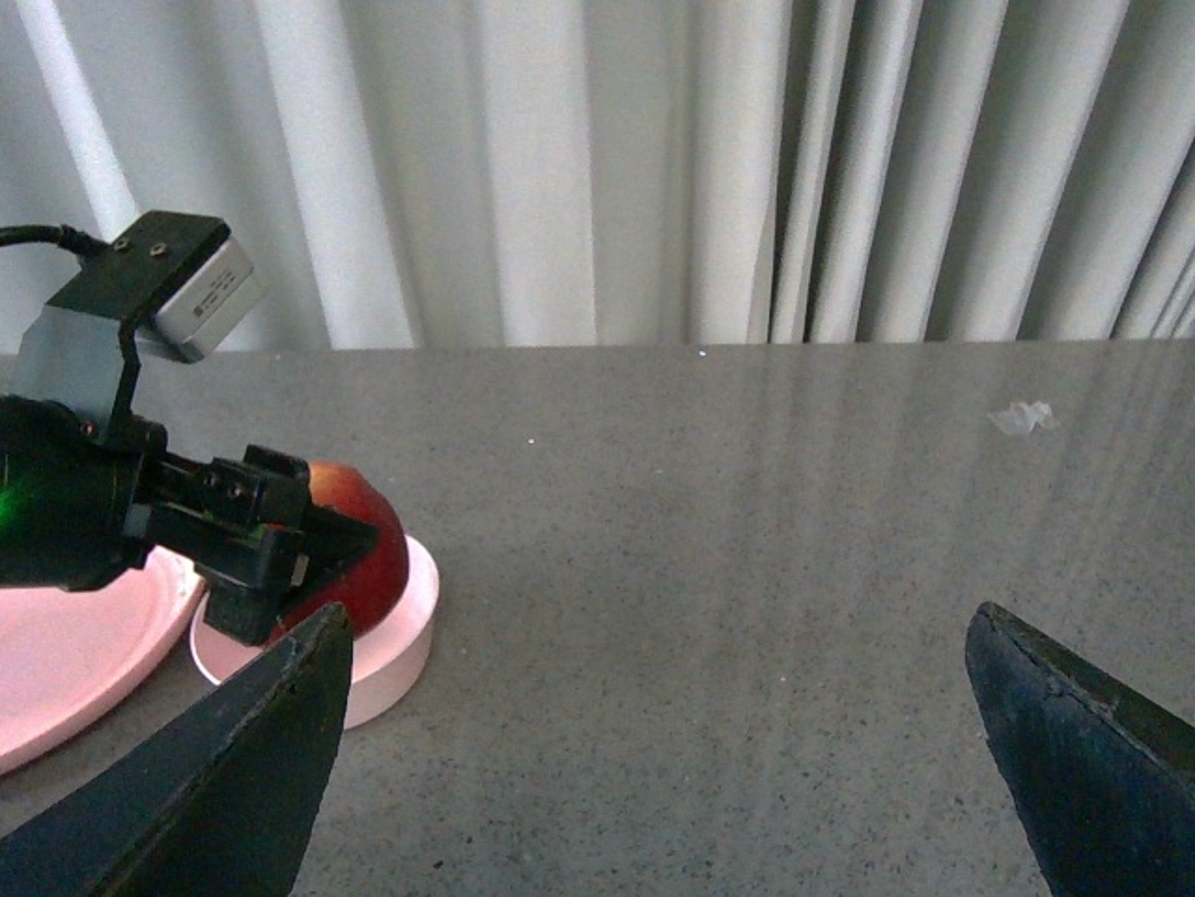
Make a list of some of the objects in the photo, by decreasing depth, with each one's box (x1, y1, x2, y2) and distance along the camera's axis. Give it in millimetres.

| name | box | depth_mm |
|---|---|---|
| white curtain | [0, 0, 1195, 349] | 663 |
| pink plate | [0, 549, 204, 774] | 396 |
| pink plate | [190, 536, 439, 729] | 347 |

